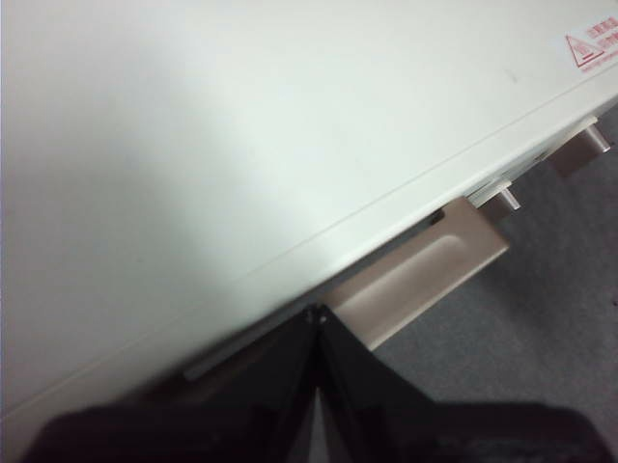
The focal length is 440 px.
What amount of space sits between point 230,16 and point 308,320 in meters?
0.106

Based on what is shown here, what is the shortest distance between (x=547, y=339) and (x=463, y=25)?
29.7 centimetres

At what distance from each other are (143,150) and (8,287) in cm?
5.1

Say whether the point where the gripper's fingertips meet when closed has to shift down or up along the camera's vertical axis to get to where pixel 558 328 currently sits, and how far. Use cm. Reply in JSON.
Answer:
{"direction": "down", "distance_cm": 5.3}

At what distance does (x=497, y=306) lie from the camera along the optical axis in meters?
0.373

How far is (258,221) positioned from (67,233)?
0.052 metres

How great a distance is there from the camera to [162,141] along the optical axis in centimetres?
13.4

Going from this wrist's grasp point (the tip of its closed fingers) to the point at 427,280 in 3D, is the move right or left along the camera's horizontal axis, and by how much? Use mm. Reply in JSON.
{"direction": "right", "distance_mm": 38}

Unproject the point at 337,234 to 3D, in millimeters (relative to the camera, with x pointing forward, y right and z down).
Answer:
(137, 7, 1)

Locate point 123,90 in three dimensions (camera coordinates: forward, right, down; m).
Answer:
(0.136, -0.060, -0.044)

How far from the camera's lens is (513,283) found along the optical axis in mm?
384

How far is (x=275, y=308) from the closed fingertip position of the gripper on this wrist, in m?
0.016

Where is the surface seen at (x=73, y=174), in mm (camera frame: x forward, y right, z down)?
(126, -69, -17)

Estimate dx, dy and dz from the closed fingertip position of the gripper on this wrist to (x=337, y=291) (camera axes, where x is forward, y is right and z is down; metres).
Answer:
(0.021, 0.006, -0.010)

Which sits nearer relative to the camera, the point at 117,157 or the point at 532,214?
the point at 117,157

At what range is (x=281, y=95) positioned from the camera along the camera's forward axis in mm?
146

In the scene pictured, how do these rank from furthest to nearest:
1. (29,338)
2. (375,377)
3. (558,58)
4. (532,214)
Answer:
(532,214) → (558,58) → (29,338) → (375,377)

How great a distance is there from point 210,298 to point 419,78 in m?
0.106

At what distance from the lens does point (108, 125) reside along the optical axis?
0.434 feet

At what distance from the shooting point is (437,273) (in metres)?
0.154

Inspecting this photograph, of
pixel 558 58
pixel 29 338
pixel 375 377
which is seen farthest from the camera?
pixel 558 58

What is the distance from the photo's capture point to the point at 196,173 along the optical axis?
0.133 m

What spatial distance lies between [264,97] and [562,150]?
18.5 centimetres

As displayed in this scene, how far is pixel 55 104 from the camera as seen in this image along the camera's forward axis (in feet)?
0.430

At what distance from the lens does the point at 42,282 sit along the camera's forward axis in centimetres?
11.6

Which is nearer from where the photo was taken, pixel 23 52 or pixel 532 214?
pixel 23 52

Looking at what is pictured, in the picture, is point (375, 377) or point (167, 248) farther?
point (167, 248)
